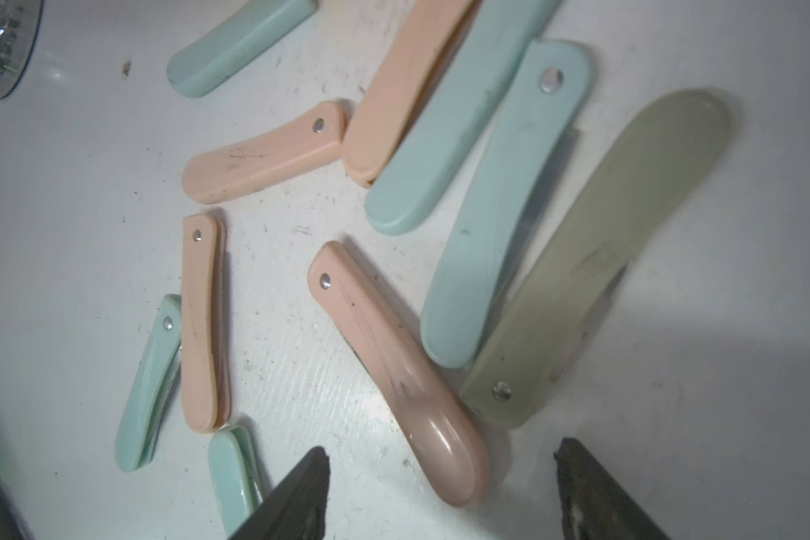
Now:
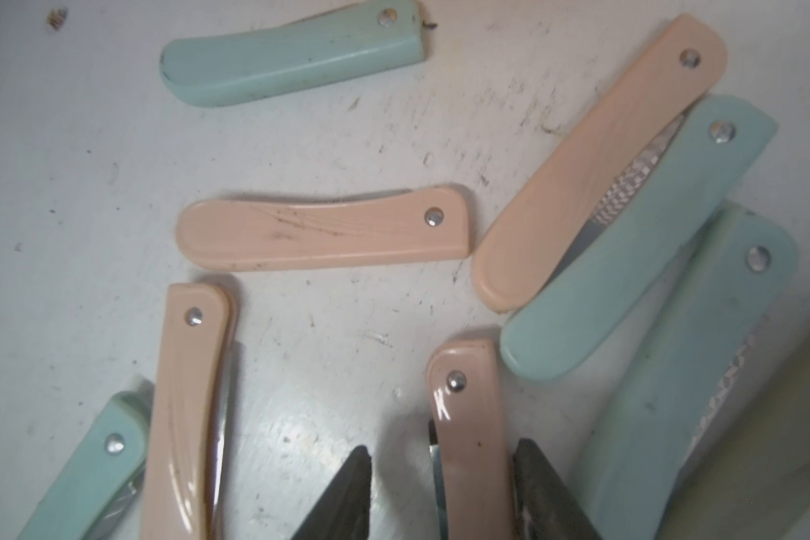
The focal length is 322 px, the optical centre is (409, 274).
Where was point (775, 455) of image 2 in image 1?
[580, 255]
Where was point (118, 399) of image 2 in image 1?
[168, 296]
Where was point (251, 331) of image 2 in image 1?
[234, 243]
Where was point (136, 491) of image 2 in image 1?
[181, 349]
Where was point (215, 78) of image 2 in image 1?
[195, 74]
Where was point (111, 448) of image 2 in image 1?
[167, 326]
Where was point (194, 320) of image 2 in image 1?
[198, 238]
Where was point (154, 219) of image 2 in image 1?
[181, 183]
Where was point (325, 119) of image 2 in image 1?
[262, 80]
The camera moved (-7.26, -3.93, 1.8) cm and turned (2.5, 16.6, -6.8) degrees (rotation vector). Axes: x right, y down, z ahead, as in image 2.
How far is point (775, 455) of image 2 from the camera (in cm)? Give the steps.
Same point in image 1: (580, 255)
Lens distortion: small, but non-square pixels can throw off triangulation
Depth by eye: about 8.1 cm
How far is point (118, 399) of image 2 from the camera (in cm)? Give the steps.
Same point in image 1: (168, 296)
Lens distortion: small, but non-square pixels can throw off triangulation
Depth by eye: about 10.7 cm
